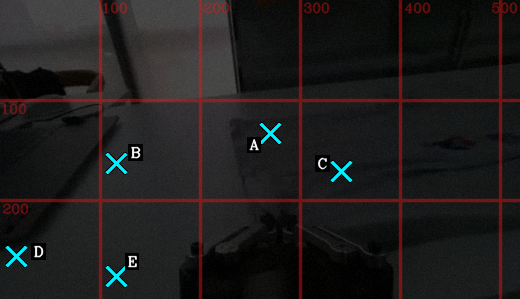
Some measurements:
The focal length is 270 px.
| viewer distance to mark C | 32.5cm |
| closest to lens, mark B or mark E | mark E |
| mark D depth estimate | 24.5cm |
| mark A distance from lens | 43.7cm |
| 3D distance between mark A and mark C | 14.9cm |
